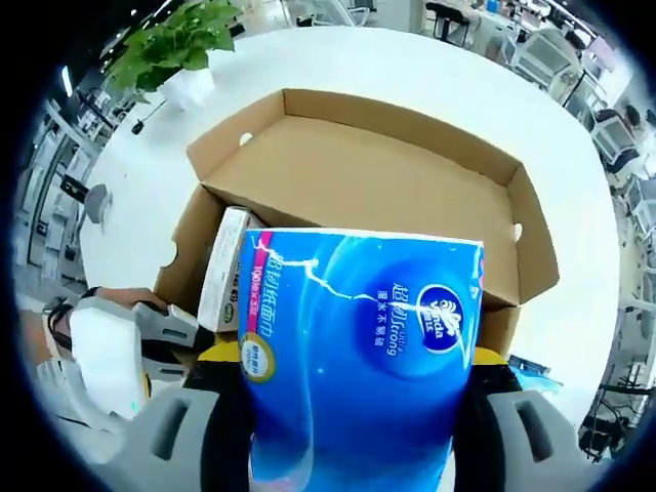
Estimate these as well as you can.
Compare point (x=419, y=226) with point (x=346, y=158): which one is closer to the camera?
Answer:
Point (x=419, y=226).
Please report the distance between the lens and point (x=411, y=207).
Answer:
Approximately 15.9 cm.
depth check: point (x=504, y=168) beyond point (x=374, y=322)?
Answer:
Yes.
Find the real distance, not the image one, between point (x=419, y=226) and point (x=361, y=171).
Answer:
Approximately 7.1 cm.
